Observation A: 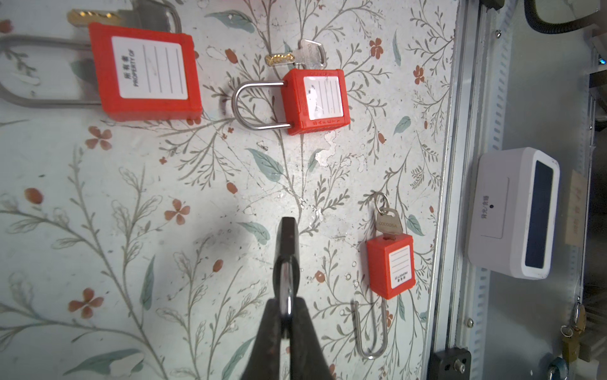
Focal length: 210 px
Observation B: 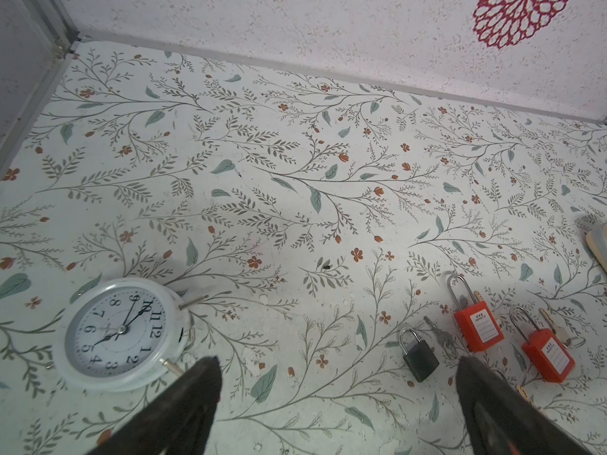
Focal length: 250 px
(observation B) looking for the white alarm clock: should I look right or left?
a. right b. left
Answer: b
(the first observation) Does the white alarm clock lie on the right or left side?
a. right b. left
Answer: a
